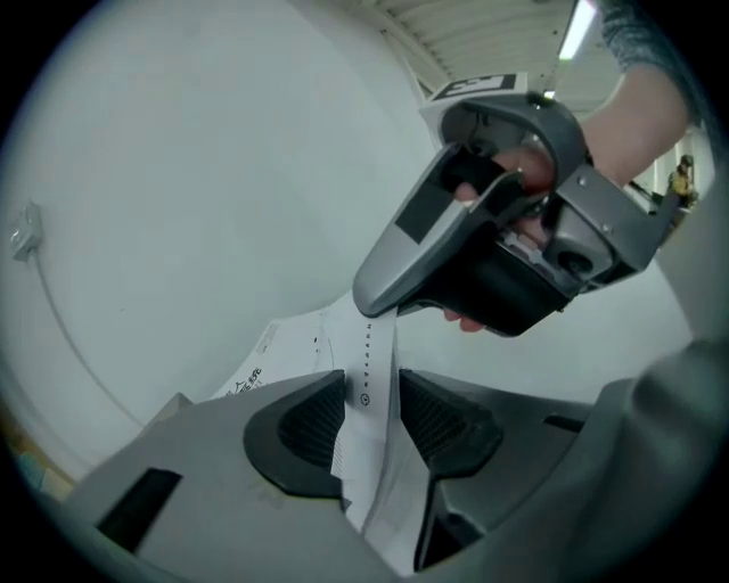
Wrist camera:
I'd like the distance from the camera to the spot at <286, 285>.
40.0cm.
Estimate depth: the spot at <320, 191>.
44.5cm.
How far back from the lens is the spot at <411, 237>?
9.5cm.
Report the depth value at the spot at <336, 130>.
45.2cm.
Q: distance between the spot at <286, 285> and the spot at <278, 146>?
36.4cm.
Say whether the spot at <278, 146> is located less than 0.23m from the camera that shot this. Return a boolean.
False
